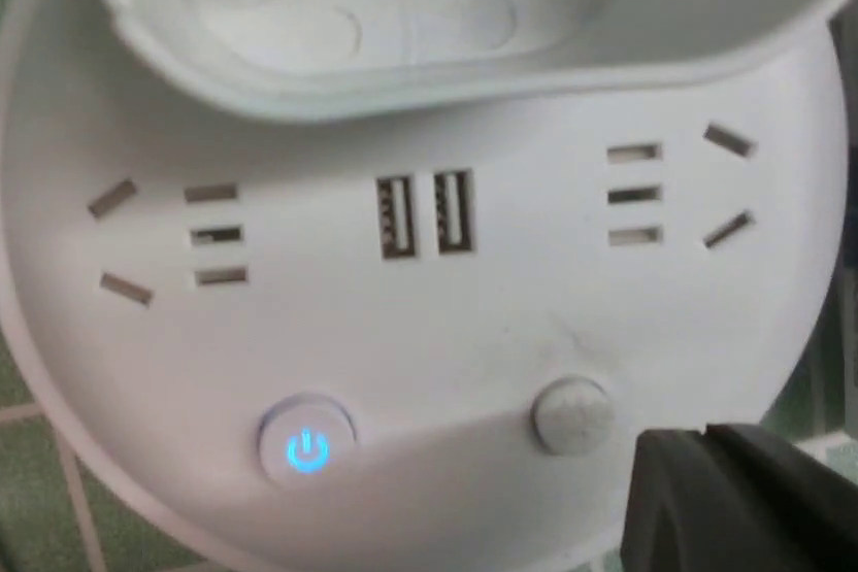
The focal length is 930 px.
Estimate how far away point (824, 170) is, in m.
0.147
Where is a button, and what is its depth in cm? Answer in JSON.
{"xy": [307, 434], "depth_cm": 14.4}
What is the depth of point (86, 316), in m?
0.141
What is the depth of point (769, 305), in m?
0.149
